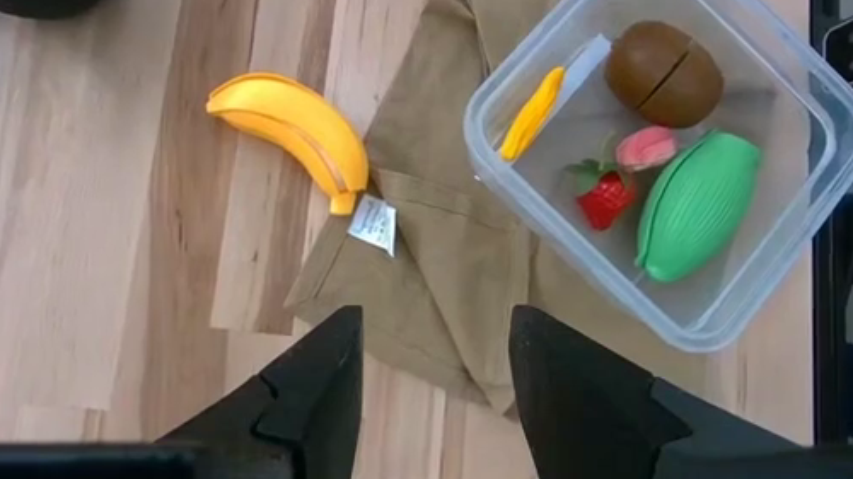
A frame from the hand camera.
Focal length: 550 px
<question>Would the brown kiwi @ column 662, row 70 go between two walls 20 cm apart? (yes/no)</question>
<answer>Yes</answer>
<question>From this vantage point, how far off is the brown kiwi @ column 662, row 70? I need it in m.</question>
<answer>Approximately 0.300 m</answer>
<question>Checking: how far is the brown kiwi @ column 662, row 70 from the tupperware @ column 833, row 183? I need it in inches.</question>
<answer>Approximately 4.1 in</answer>
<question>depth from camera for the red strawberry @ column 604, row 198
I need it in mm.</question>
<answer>Approximately 306 mm</answer>
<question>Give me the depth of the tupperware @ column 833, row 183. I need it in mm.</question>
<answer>Approximately 282 mm</answer>
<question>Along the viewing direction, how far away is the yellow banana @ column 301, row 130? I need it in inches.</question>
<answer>Approximately 11.4 in</answer>
